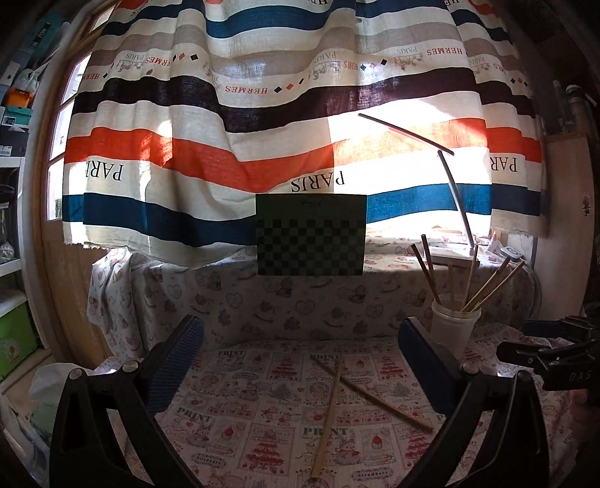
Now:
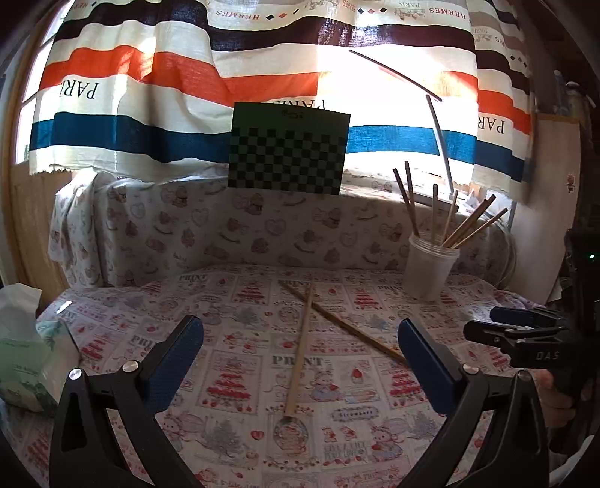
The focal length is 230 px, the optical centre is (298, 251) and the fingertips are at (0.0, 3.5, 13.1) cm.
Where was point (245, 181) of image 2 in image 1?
[273, 268]
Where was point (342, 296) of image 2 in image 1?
[369, 367]
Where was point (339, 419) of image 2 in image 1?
[357, 478]
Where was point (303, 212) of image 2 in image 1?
[330, 292]
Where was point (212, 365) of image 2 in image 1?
[251, 436]
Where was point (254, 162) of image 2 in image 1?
[279, 251]
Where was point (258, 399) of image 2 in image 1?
[290, 464]
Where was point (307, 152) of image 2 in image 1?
[329, 238]
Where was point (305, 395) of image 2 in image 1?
[330, 460]
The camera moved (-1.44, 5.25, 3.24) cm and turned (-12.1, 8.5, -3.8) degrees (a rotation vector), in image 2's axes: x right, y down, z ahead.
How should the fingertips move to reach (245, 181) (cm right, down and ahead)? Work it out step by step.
Same point in image 1: (273, 268)
Lens distortion: too large to triangulate
Estimated depth ≈ 32.9 cm
Right of the camera ≈ -8.1 cm
Down from the camera ≈ -10.5 cm
From the fingertips = (right, down, depth) - fingertips = (-8.1, -10.5, 32.9) - (0.0, 3.5, 13.1) = (-8.1, -14.0, 19.8) cm
Between the fingers? no
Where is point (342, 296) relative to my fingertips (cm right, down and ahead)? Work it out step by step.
Same point in image 1: (369, 367)
Lens distortion: too large to triangulate
Estimated depth ≈ 35.3 cm
Right of the camera ≈ 7.0 cm
Down from the camera ≈ 7.2 cm
From the fingertips = (right, down, depth) - fingertips = (7.0, 7.2, 35.3) - (0.0, 3.5, 13.1) = (7.0, 3.7, 22.2) cm
Between the fingers? no
